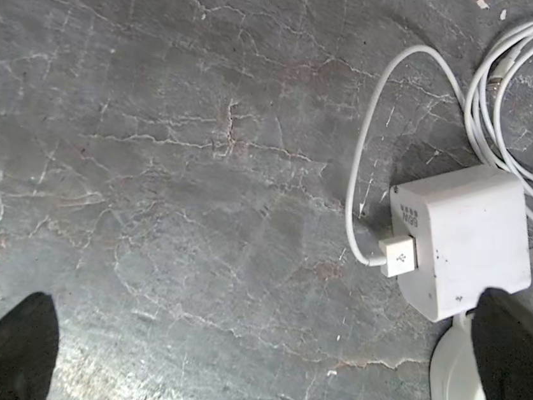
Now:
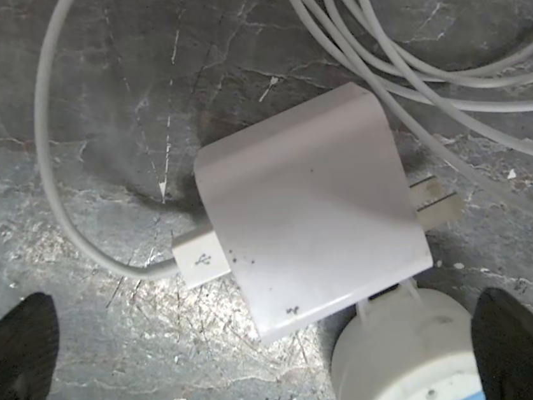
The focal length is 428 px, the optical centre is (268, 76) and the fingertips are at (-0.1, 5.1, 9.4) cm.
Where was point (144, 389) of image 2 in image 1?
[312, 358]
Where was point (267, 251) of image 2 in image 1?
[455, 256]
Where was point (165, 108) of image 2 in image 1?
[375, 154]
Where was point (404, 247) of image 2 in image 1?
[518, 271]
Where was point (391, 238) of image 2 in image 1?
[513, 264]
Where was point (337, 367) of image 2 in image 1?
[436, 364]
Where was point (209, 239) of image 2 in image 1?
[407, 245]
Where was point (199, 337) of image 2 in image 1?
[356, 323]
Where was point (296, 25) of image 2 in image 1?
[455, 122]
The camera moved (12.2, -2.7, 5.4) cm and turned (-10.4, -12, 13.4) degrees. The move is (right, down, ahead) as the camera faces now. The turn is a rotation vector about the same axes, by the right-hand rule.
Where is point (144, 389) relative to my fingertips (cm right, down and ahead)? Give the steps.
In image 1: (312, 358)
Lens distortion: small
With the camera's turn undone = (312, 358) rotated by (10.4, 12, -13.4) degrees = (451, 244)
Parallax in x = 451 - 144 = 307 px
Pixels from centre = 451 - 268 = 183 px
Depth = (focal length * move right - pixels from centre * move ahead) / parallax = (428 * 12.2 - 183 * 5.4) / 307 = (5221.6 - 988.2) / 307 = 4233.4 / 307 = 13.8 cm
Right of the camera: about -4.0 cm
Down from the camera: about 9.5 cm
From the fingertips = (right, down, depth) - fingertips = (-4.0, 9.5, 13.8) - (-0.1, 5.1, 9.4) = (-3.9, 4.4, 4.4) cm
Between the fingers? no
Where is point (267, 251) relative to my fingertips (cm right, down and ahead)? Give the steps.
In image 1: (455, 256)
Lens distortion: small
With the camera's turn undone = (455, 256) rotated by (10.4, 12, -13.4) degrees = (593, 126)
Parallax in x = 593 - 267 = 326 px
Pixels from centre = 593 - 268 = 325 px
Depth = (focal length * move right - pixels from centre * move ahead) / parallax = (428 * 12.2 - 325 * 5.4) / 326 = (5221.6 - 1755) / 326 = 3466.6 / 326 = 10.6 cm
Right of the camera: about 0.0 cm
Down from the camera: about 4.1 cm
From the fingertips = (right, down, depth) - fingertips = (0.0, 4.1, 10.6) - (-0.1, 5.1, 9.4) = (0.1, -1.0, 1.2) cm
Between the fingers? no
